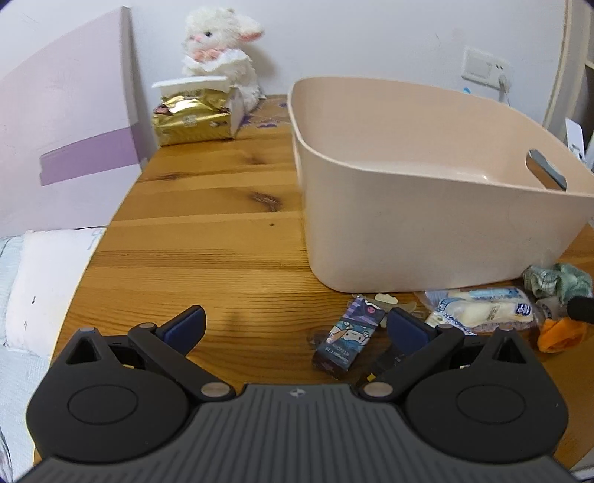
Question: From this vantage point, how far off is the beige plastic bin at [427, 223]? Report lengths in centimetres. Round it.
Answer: 14 cm.

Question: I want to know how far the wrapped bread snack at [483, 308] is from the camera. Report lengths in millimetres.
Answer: 174 mm.

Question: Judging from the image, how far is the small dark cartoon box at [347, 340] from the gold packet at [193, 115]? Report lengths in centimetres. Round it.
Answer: 39 cm.

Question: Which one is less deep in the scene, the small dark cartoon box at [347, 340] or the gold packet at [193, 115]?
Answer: The small dark cartoon box.

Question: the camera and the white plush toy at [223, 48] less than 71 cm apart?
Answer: Yep.

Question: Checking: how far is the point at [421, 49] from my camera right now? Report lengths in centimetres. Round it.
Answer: 48 cm.

